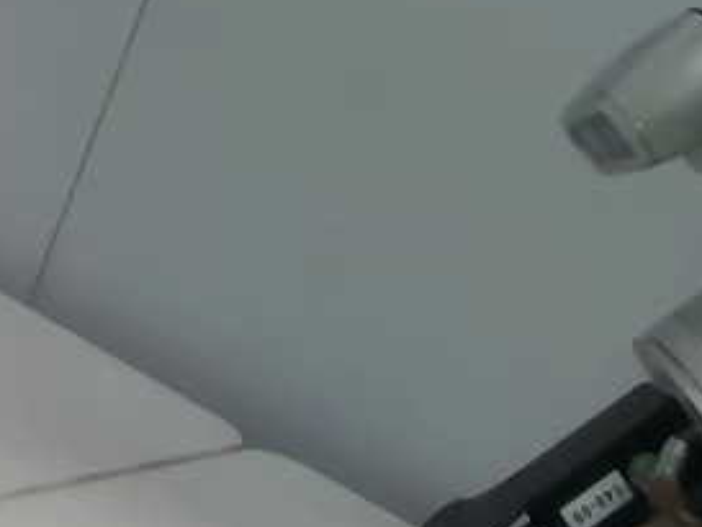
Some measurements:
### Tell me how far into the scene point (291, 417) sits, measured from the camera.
around 89.2 cm

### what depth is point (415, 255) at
around 87.2 cm

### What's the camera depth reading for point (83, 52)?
around 94.4 cm

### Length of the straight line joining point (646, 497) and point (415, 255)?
around 38.0 cm

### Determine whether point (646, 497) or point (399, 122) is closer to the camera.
point (646, 497)

